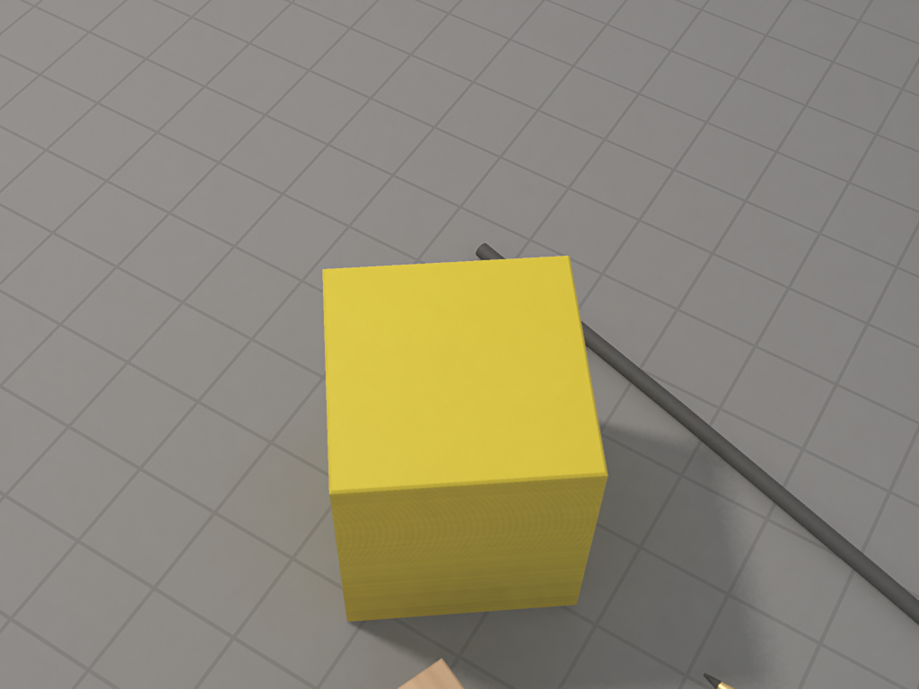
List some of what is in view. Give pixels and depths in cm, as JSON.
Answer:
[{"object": "block", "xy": [459, 436], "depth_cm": 25.5}]

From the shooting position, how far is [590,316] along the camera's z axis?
1.166 ft

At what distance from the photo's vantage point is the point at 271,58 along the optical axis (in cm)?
41.3

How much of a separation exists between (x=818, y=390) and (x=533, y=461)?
124 millimetres

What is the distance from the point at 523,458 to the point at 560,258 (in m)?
0.053

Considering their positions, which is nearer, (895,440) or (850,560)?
(850,560)

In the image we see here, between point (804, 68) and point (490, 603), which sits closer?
point (490, 603)

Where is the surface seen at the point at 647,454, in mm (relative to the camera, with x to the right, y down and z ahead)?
(50, 29, 330)

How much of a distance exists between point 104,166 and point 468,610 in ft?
0.599

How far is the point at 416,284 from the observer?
277 mm

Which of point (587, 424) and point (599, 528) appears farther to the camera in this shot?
point (599, 528)

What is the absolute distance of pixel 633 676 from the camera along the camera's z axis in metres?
0.295

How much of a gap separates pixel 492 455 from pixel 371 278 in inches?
2.04

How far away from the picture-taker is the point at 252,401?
0.337 m

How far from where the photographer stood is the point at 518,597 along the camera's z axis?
298mm

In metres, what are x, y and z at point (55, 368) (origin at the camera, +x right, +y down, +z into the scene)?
(-0.111, 0.007, 0.342)

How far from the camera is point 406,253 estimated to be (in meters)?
0.367

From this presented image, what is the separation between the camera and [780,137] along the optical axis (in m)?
0.397
